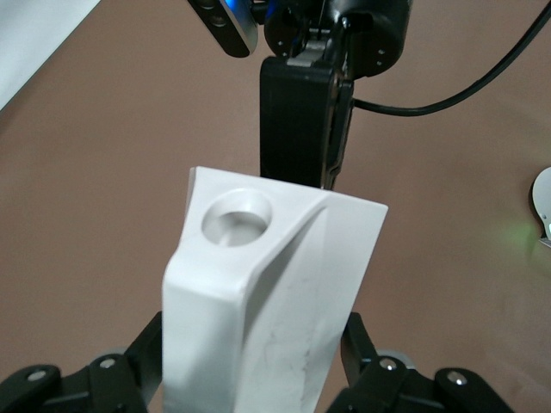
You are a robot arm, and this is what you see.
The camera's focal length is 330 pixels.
How far is pixel column 265, row 355 away from pixel column 448, row 208? In inches, please. Answer: About 24 inches.
How far is pixel column 265, row 197 away from pixel column 428, row 226? In inches, please. Answer: About 23 inches.
How far is pixel column 523, row 378 away from pixel column 453, row 348? In inches, please. Answer: About 5 inches.
I'd like the distance from the camera to pixel column 224, row 37. In inches, please. Answer: About 8 inches.
Which has the larger distance to the camera, pixel column 265, row 197 or pixel column 453, row 348? Answer: I'd go with pixel column 453, row 348.
How far away from the viewer does pixel column 428, row 226 sit? In inches, please. Answer: I'd say 25 inches.
